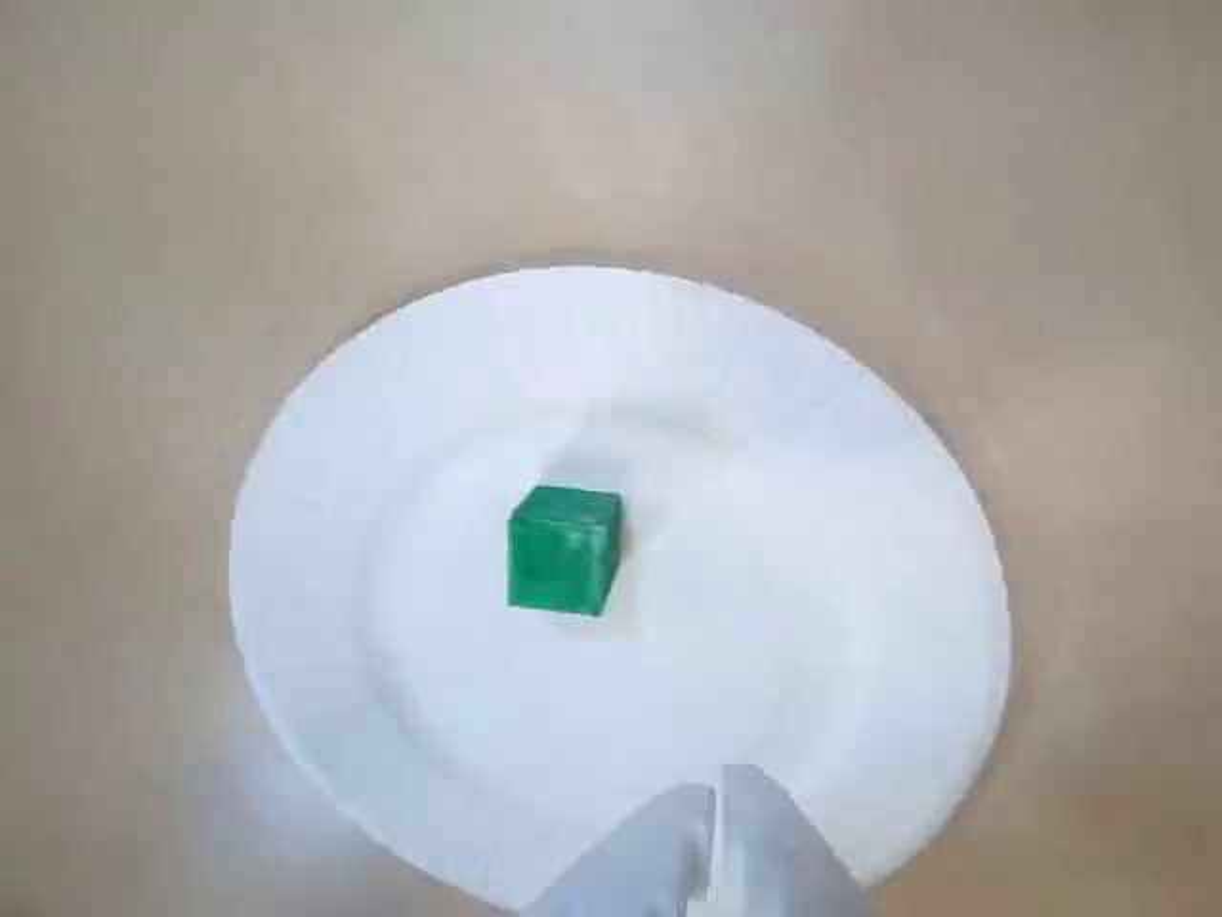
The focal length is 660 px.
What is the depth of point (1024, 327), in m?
0.14
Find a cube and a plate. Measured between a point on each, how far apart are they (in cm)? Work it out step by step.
Cube: at (564, 551), depth ≈ 14.1 cm
Plate: at (860, 575), depth ≈ 15.7 cm
Offset in the image plane ≈ 7.0 cm
Depth offset = 15.7 − 14.1 = 1.6 cm
Straight-line distance = √(offset in the image plane² + depth offset²) = √(7.0² + 1.6²) = 7.2 cm
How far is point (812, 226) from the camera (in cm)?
13.3
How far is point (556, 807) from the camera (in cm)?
20.5
